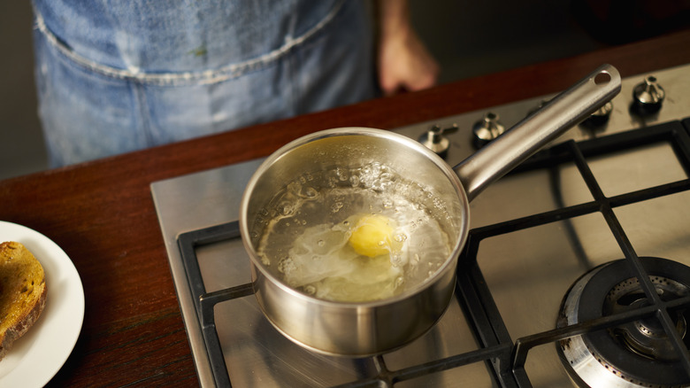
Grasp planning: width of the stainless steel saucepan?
5.7 inches
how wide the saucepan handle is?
0.9 inches
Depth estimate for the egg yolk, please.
29.5 inches
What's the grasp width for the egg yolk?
1.4 inches
